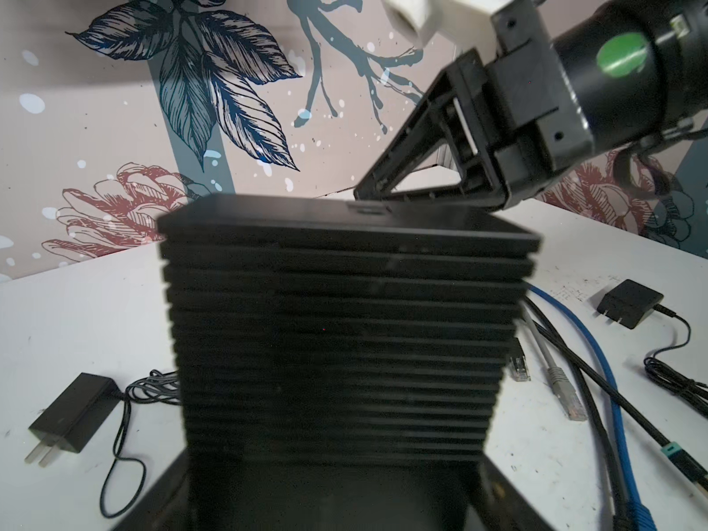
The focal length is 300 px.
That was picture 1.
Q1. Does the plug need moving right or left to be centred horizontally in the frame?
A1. Right.

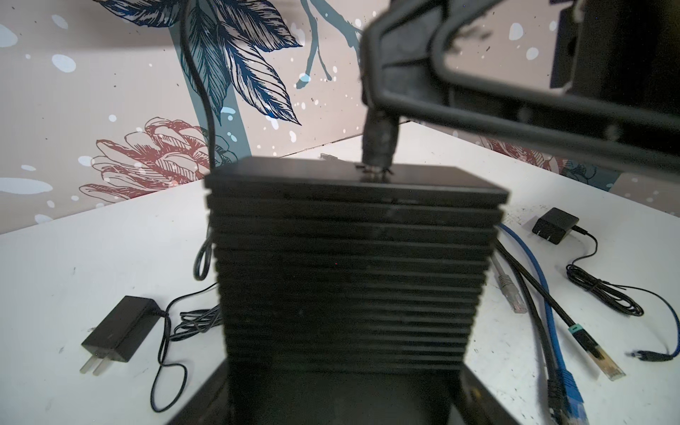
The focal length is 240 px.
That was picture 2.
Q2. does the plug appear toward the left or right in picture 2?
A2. Left.

